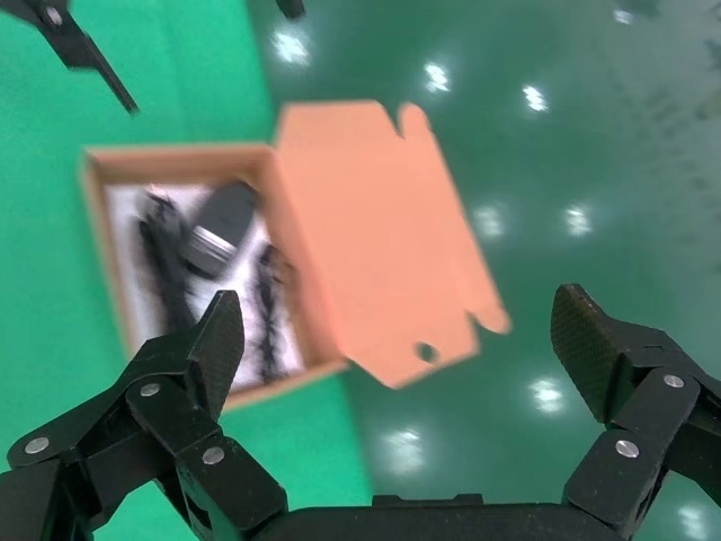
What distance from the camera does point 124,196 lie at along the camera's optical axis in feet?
1.51

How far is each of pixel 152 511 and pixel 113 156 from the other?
1.000ft

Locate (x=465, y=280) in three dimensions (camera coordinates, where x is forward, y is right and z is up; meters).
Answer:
(0.594, 0.127, -0.012)

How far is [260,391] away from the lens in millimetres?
454

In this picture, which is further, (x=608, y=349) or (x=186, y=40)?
(x=186, y=40)

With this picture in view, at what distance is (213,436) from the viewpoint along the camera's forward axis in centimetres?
8.6

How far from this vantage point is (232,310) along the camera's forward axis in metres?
0.14

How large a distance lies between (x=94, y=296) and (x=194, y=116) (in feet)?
0.75

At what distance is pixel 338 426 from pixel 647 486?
0.45m

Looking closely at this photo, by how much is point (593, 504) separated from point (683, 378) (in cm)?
4.5

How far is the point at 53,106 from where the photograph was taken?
1.488ft

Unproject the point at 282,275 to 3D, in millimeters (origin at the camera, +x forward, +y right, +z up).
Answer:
(521, -83, -5)

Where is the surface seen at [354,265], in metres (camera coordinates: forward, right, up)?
(0.512, -0.006, 0.005)

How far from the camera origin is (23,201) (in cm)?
41.2

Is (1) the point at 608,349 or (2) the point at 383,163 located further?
(2) the point at 383,163

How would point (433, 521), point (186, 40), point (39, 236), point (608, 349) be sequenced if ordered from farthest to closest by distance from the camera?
point (186, 40)
point (39, 236)
point (608, 349)
point (433, 521)

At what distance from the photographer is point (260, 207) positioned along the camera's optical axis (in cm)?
53.3

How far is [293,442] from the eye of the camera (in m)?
0.47

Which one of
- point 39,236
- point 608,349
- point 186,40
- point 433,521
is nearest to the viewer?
point 433,521

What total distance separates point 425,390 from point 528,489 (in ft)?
0.67

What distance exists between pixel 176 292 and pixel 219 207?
0.10 m

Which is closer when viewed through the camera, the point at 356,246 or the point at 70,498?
the point at 70,498

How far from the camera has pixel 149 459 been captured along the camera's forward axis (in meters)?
0.10
